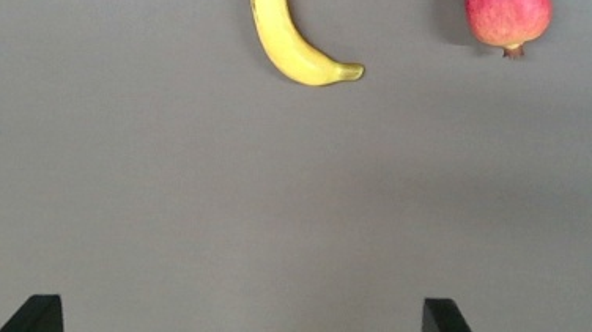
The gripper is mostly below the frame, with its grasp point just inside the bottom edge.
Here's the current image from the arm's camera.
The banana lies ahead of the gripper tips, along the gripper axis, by 442 mm.
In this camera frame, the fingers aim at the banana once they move up.
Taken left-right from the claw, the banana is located 24 mm to the right.
